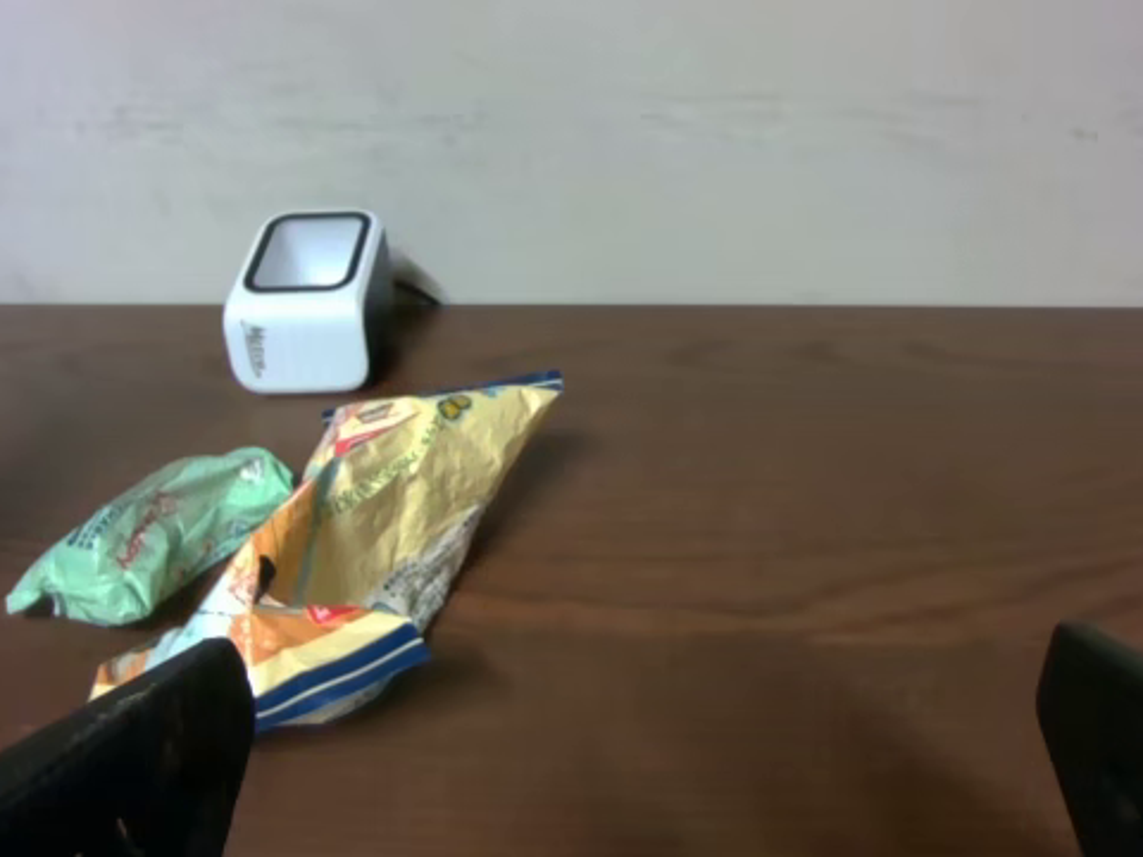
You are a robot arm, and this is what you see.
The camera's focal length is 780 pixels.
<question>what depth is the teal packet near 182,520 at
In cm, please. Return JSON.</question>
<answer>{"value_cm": 34.1}</answer>
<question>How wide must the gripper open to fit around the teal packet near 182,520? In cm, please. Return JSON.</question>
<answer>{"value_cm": 4.7}</answer>
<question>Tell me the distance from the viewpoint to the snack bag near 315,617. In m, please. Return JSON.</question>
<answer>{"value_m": 0.256}</answer>
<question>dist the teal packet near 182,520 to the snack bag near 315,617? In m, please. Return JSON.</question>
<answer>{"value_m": 0.129}</answer>
